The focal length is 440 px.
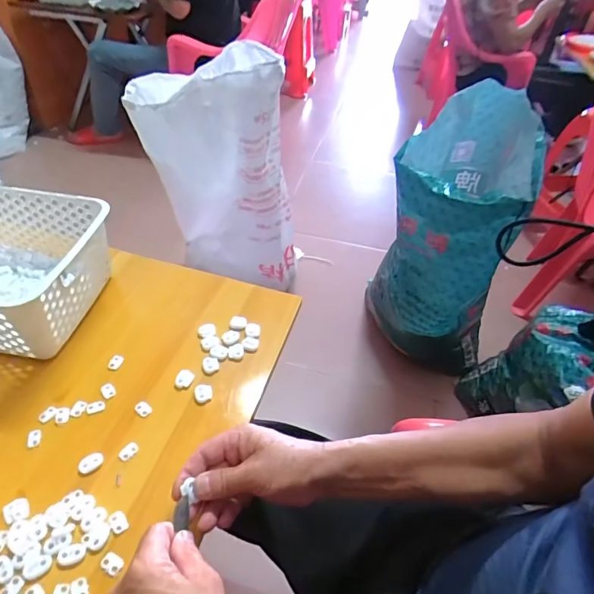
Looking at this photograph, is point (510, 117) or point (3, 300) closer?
point (3, 300)

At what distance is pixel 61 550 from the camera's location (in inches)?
15.14

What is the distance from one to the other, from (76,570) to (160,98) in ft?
3.071

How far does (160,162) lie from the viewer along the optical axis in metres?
1.119

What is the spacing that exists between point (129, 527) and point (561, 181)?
6.105 feet

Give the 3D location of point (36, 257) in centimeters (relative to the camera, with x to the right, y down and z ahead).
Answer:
(-37.4, -5.7, 62.9)

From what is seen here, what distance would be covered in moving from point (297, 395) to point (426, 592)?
0.736 m

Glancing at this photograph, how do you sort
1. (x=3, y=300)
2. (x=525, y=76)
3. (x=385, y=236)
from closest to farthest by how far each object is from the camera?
(x=3, y=300) < (x=385, y=236) < (x=525, y=76)

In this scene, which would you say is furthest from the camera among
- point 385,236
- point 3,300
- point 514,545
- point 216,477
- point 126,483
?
point 385,236

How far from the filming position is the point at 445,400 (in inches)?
45.15

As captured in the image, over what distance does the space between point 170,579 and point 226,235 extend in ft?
2.964

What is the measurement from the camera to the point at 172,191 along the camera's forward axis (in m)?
1.231

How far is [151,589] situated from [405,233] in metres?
0.788

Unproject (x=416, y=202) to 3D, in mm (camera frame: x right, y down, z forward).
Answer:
(227, -180, 832)

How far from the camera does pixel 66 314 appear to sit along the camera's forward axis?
0.527 meters

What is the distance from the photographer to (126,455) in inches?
17.87

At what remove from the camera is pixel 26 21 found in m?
1.683

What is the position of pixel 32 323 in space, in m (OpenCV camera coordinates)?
(-0.290, 0.030, 0.480)

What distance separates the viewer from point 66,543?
15.31 inches

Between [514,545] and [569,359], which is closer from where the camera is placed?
[514,545]

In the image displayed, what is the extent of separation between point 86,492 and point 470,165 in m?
1.036

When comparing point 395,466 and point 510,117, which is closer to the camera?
point 395,466

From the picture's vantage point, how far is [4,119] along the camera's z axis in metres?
1.749
